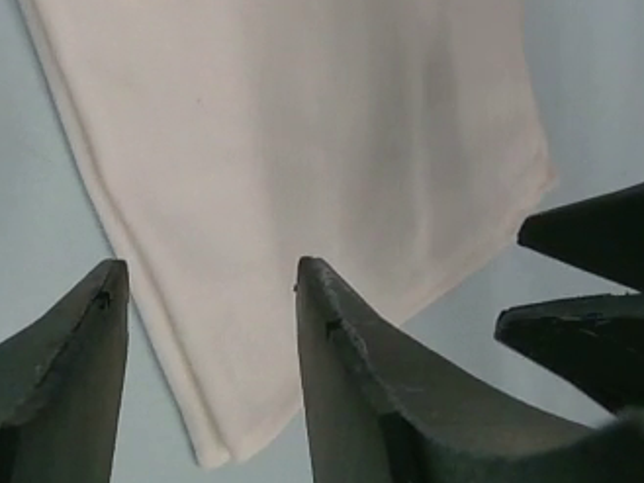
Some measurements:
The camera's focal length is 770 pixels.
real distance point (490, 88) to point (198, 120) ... 18.2 cm.
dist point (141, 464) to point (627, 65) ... 38.5 cm.
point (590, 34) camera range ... 46.8 cm.
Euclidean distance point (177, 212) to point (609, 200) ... 18.1 cm.
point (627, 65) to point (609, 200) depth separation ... 16.3 cm.
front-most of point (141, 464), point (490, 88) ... Point (141, 464).
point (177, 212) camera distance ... 29.1 cm.
